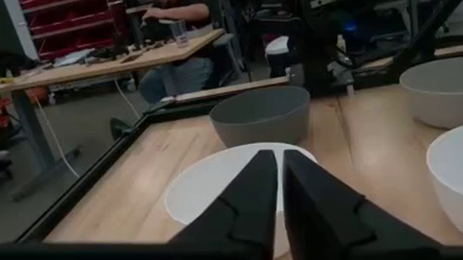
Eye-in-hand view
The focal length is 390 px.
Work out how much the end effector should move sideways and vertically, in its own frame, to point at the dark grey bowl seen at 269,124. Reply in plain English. To center the dark grey bowl seen at 269,124 on the tool axis, the gripper moves 0.6 in right and 6.0 in down.
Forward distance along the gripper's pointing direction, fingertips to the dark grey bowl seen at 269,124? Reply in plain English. Projected onto the approach axis, the distance from the fingertips to the dark grey bowl seen at 269,124 comes to 15.5 in.
